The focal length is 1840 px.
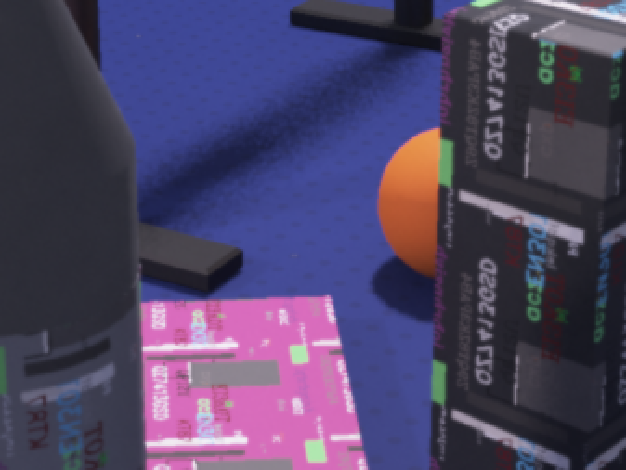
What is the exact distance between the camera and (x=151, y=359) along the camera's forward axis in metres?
0.736

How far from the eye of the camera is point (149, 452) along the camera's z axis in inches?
26.49

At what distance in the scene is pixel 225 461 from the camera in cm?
66.8

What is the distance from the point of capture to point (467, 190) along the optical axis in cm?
57.8

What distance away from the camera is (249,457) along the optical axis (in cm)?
67.0

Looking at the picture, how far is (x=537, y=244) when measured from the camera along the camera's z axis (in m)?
0.566
